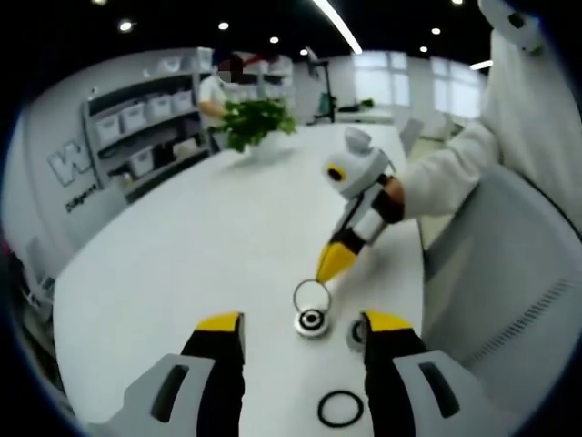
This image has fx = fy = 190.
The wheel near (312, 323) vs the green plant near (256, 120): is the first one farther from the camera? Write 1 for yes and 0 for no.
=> 0
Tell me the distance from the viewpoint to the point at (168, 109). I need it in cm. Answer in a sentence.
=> The range from the camera to the point at (168, 109) is 152.1 cm.
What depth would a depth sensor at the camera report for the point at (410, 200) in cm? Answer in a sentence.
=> The point at (410, 200) appears at a camera distance of 23.5 cm.
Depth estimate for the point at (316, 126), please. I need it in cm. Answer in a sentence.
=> The range from the camera to the point at (316, 126) is 170.1 cm.
